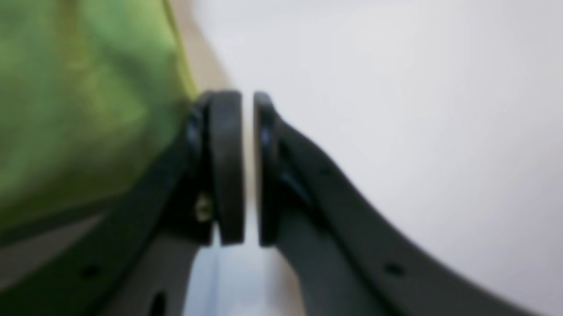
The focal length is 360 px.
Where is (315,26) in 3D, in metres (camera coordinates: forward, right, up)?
(0.150, 0.014, 0.054)

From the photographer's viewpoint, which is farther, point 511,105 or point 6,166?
point 511,105

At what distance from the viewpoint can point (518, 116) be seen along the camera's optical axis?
0.159m

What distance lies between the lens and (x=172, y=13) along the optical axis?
0.141 m

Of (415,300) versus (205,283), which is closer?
(415,300)

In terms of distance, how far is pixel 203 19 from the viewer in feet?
0.472

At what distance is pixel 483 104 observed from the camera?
0.518ft

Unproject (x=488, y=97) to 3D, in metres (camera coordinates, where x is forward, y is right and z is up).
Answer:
(0.158, 0.085, 0.025)

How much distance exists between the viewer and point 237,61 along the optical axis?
146mm

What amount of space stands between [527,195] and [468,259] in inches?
1.42

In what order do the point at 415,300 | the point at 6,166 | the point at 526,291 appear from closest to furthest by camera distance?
the point at 415,300 < the point at 6,166 < the point at 526,291

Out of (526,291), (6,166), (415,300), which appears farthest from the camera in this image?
(526,291)

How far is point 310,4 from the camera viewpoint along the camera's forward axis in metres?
0.149

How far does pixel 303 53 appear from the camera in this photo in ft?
0.489

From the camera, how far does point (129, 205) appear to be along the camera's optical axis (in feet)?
0.233

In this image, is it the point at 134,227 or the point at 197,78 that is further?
the point at 197,78

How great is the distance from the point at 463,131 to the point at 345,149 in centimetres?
5.0

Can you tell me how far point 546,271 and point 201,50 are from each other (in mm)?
167

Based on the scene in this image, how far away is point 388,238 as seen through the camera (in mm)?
66

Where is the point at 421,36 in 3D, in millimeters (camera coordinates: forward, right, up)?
(155, 57, 51)

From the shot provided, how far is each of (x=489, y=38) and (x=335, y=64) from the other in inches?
2.59

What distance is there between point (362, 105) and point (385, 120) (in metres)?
0.011

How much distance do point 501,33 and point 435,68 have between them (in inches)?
1.27
